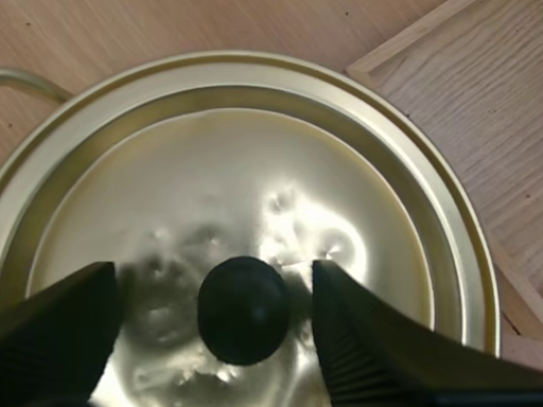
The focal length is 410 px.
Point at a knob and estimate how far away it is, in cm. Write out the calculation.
Location: (242, 310)
Edge pixels: (244, 255), (244, 366)
Span in pixels = 366 - 255 = 111 px
Real span ≈ 3.0 cm
Depth = focal length * real span / span in pixels = 410 * 3.0 / 111 = 11.1 cm
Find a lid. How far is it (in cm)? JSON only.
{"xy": [230, 166], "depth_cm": 13.9}
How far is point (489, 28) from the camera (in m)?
0.23
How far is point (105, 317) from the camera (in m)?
0.11
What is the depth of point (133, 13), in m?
0.22
